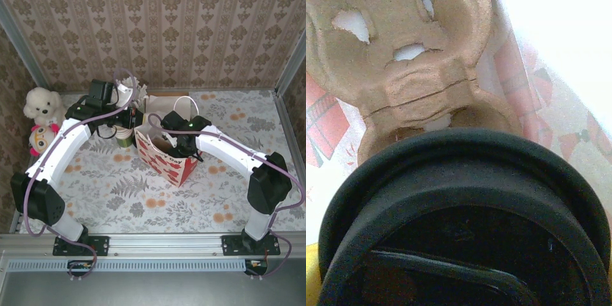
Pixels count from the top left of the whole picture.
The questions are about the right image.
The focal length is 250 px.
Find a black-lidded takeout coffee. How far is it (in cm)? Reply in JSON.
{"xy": [464, 185], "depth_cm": 5.4}
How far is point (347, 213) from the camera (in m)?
0.068
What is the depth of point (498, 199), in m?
0.054
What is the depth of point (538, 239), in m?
0.061
